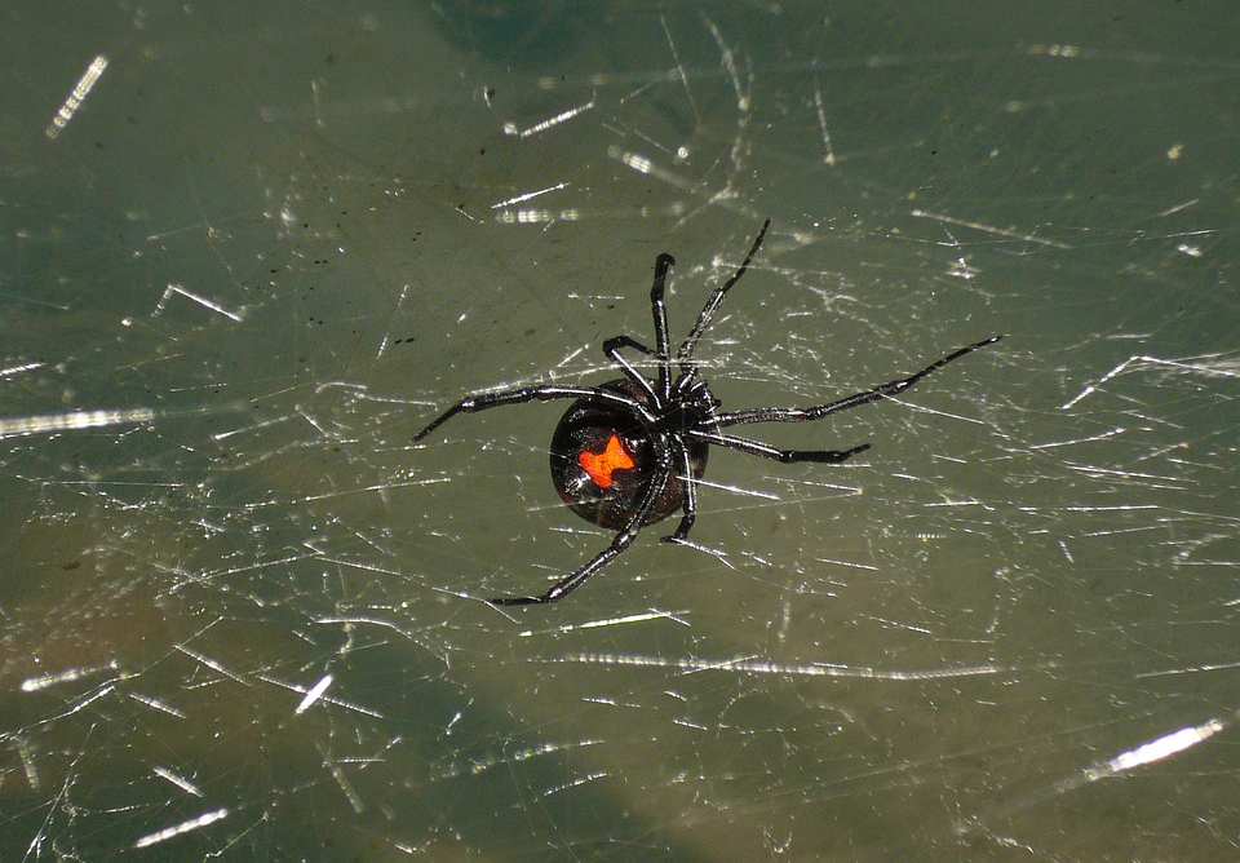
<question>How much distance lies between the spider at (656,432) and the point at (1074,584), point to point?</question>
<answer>2.8 cm</answer>
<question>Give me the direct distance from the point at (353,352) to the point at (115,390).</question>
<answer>1.5 cm</answer>
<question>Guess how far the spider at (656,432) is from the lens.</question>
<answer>7.1 cm</answer>
